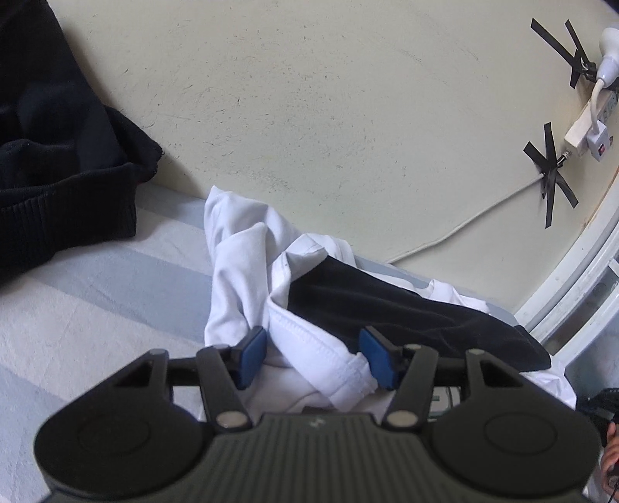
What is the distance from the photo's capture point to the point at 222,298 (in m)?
0.15

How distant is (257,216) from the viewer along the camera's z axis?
20.4 centimetres

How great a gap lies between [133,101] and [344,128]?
21.5 centimetres

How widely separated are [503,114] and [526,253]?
0.27m

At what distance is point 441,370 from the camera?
88mm

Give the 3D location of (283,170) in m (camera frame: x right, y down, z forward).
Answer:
(-0.032, -0.099, 0.285)

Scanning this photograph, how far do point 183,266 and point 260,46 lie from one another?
7.99 inches

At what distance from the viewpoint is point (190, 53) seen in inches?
7.65

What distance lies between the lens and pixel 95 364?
0.11 meters

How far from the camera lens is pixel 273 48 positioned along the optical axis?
8.14 inches

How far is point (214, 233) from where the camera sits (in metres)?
0.18

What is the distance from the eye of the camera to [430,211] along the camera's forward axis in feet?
1.11

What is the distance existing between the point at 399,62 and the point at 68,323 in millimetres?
334

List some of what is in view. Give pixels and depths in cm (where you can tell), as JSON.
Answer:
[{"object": "black garment", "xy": [387, 306]}, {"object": "cream wall", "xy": [329, 116], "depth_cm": 25.7}, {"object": "black knit sweater", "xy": [58, 174]}, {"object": "white power strip", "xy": [584, 128]}, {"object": "crumpled white garment", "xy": [240, 271], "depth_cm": 15.9}, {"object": "striped bedsheet", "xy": [97, 302], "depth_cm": 13.1}]

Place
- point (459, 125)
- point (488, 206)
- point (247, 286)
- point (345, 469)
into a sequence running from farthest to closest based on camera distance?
1. point (488, 206)
2. point (459, 125)
3. point (247, 286)
4. point (345, 469)

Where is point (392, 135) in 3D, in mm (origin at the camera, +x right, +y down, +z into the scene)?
(81, -137, 276)

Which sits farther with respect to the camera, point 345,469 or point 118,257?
point 118,257

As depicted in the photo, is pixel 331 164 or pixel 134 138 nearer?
pixel 134 138
